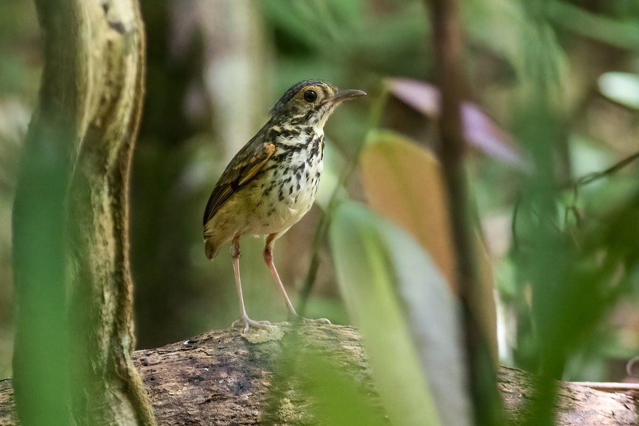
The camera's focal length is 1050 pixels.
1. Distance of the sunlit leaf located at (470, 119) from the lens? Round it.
About 24 in from the camera.
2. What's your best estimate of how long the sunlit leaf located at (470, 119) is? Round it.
4 in, roughly.
